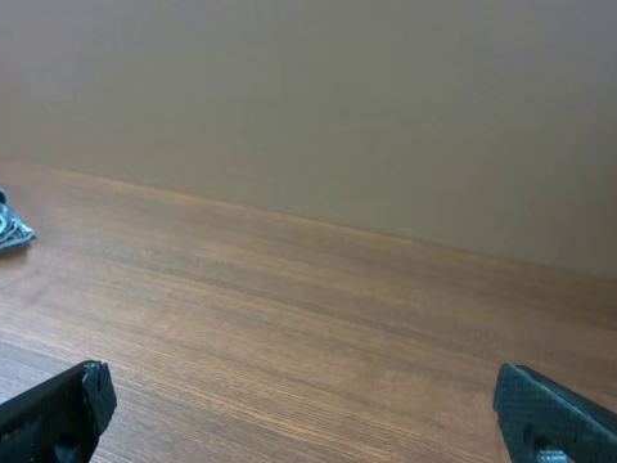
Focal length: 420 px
- Depth to pixel (486, 148), please.
- 538 millimetres or so.
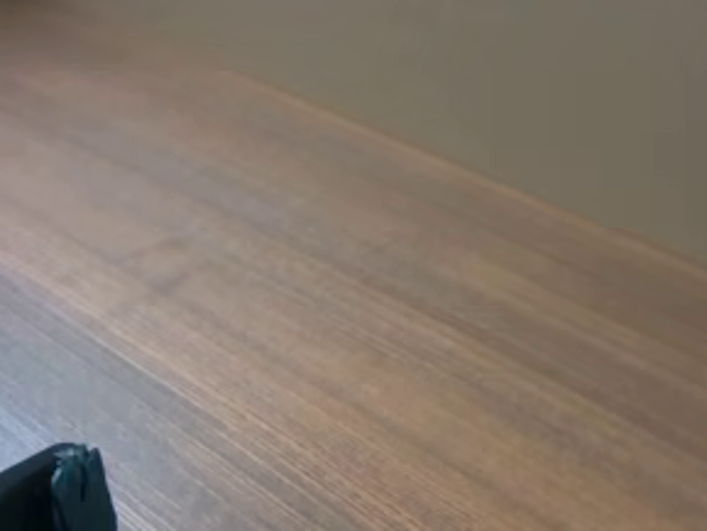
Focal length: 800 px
- Depth to pixel (419, 50), please.
- 694 millimetres or so.
